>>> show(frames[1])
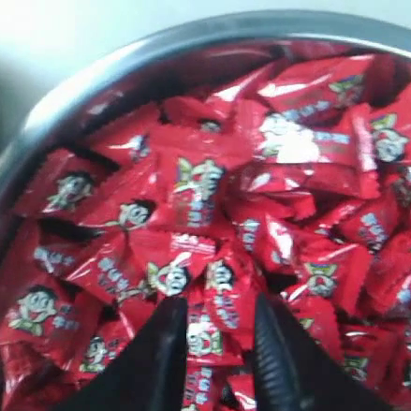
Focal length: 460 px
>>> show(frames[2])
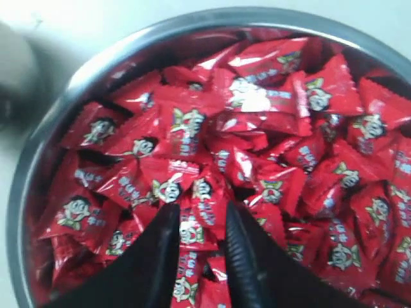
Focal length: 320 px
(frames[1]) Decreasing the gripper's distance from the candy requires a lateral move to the left.
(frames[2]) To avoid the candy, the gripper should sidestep right.
